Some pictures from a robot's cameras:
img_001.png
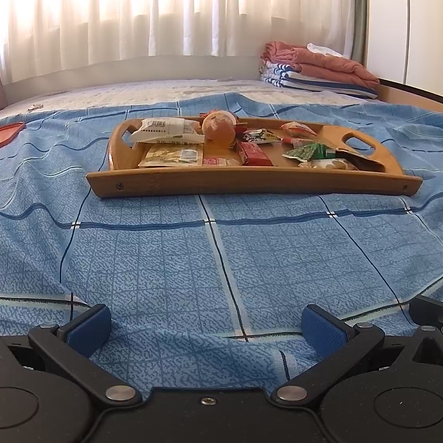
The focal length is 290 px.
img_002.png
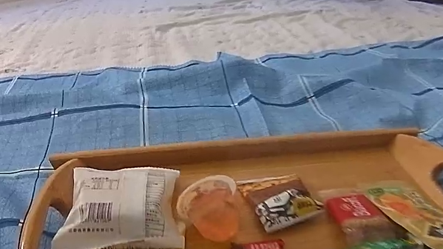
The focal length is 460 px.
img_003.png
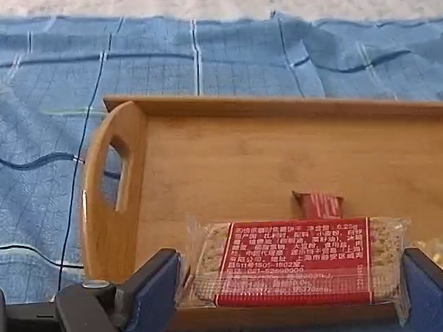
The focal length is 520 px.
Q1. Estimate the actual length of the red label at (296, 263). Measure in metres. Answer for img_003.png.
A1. 0.045

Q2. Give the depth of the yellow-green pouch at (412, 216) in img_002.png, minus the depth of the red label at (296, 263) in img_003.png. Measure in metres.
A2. 0.192

